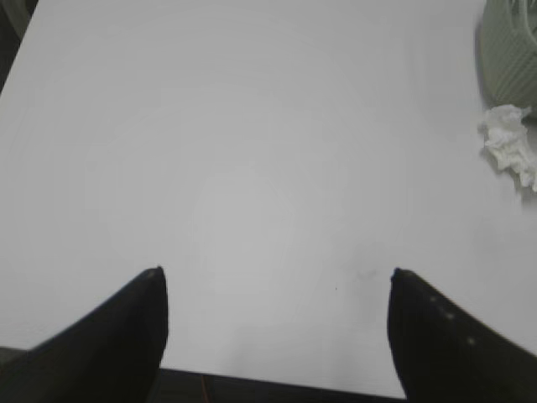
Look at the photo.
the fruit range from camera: No fruit visible.
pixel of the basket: (508, 49)
